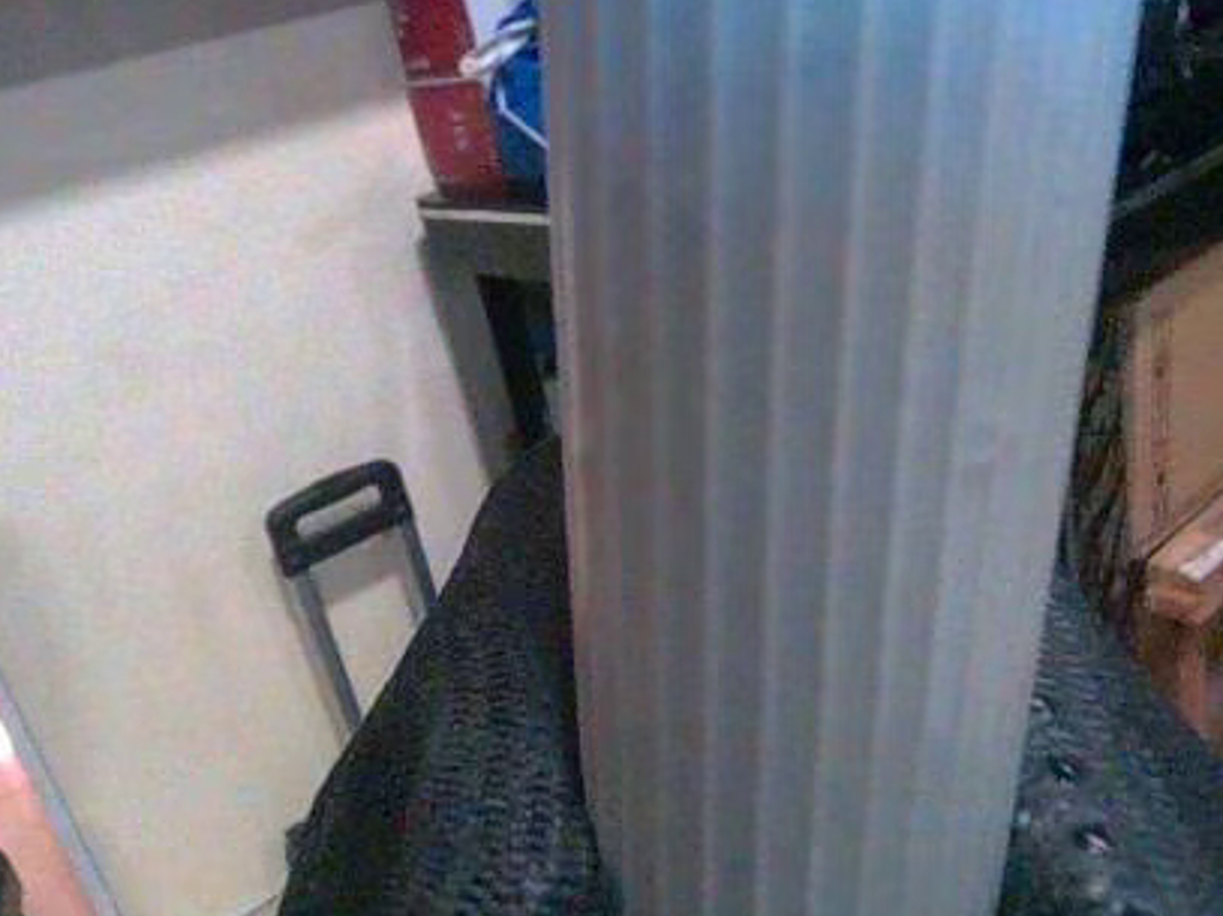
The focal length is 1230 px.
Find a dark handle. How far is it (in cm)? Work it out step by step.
Location: (298, 551)
Edge pixels: (272, 543), (404, 484)
Apparent span = √((404 − 272)² + (543 − 484)²) = 145 px
Physical span ≈ 14.2 cm
Depth = focal length × physical span / apparent span = 1230 × 14.2 / 145 = 120.5 cm
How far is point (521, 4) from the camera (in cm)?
107.3
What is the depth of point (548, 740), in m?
0.06
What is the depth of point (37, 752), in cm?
113.5
